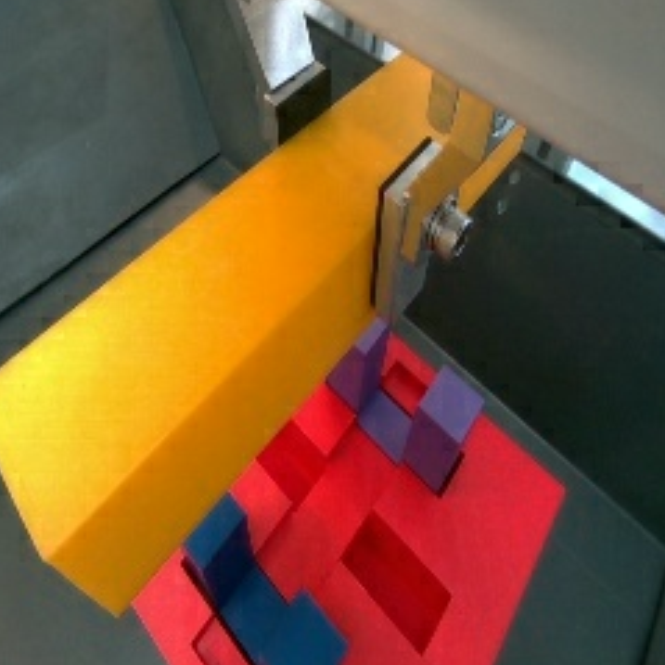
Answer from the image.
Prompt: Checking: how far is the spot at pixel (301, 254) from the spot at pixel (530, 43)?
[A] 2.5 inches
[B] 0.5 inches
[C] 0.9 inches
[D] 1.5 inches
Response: [A]

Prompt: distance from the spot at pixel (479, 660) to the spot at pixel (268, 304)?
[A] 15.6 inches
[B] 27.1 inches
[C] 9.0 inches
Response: [C]

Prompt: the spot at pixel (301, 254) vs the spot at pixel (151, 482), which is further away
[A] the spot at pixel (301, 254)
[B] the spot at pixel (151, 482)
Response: [A]

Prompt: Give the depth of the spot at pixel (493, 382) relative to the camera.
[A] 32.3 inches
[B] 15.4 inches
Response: [B]

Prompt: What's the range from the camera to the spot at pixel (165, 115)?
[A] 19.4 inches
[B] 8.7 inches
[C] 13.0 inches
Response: [A]

